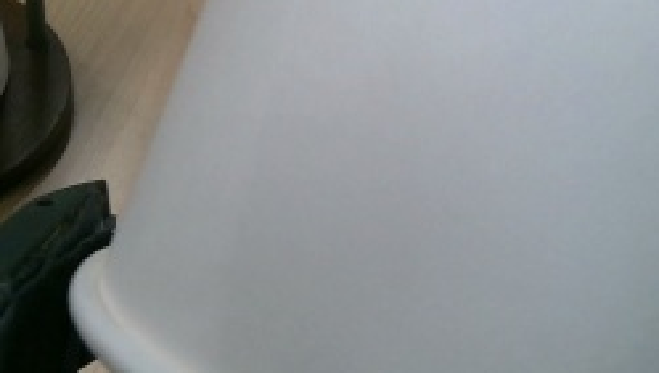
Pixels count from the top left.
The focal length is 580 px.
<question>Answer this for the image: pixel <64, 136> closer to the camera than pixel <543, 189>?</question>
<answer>No</answer>
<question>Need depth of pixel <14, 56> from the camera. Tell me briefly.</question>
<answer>0.214 m or so.</answer>
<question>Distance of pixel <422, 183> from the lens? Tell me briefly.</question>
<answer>It's 0.058 m away.</answer>
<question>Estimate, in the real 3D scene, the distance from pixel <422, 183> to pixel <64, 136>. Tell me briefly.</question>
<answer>They're about 0.191 m apart.</answer>
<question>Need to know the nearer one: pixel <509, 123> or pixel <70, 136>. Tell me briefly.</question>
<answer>The closer one is pixel <509, 123>.</answer>
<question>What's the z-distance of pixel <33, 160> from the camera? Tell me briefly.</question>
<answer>About 0.197 m.</answer>
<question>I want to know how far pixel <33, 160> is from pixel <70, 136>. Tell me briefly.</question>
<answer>It's about 0.021 m.</answer>
